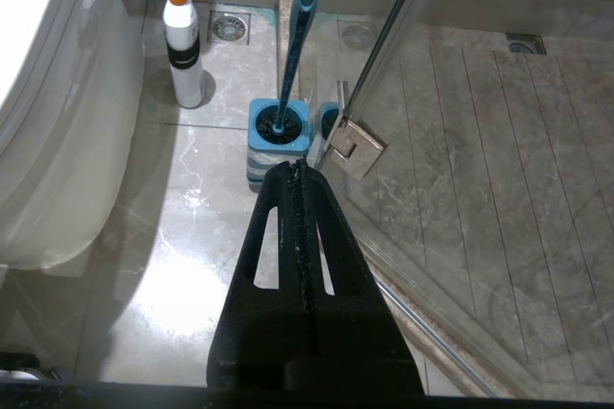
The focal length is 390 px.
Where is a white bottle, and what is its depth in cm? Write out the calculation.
Location: (183, 44)
Opposite edges: (167, 45), (200, 41)
Size in pixels = √((200 − 167)² + (45 − 41)²) = 33 px
True size ≈ 5.9 cm
Distance from the camera = focal length × true size ÷ size in pixels = 390 × 5.9 ÷ 33 = 69.7 cm
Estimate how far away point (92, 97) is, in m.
0.544
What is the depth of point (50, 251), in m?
0.617
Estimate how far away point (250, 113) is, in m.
0.640
